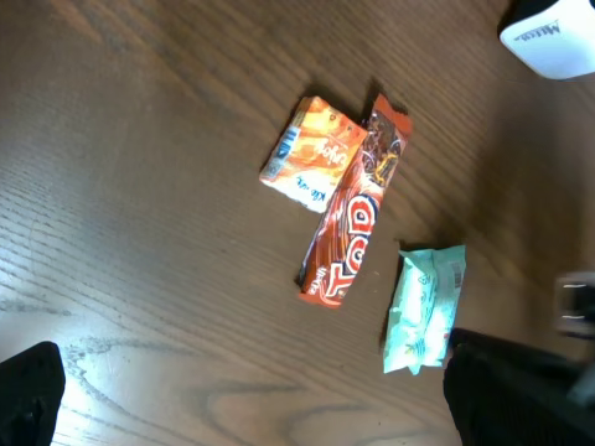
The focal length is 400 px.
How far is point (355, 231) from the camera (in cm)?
32.7
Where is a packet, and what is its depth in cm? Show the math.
Pixel: (321, 138)
Opposite edges: (289, 197), (336, 112)
Size in pixels = √((336 − 289)² + (197 − 112)²) = 97 px
True size ≈ 7.1 cm
Distance from the camera = focal length × true size / size in pixels = 400 × 7.1 / 97 = 29.3 cm
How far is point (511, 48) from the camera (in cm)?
35.4
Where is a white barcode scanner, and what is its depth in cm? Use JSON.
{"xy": [569, 36], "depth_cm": 31.0}
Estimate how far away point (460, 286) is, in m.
0.382
